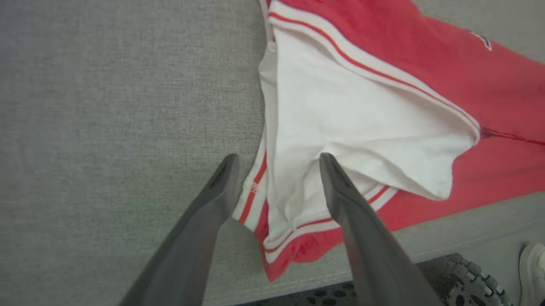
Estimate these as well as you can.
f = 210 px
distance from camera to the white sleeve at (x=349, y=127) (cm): 13.8
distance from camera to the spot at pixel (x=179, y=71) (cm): 12.0
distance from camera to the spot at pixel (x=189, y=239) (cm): 6.4
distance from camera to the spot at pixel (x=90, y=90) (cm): 10.9
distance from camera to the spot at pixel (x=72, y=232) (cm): 10.4
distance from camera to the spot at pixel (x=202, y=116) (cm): 12.2
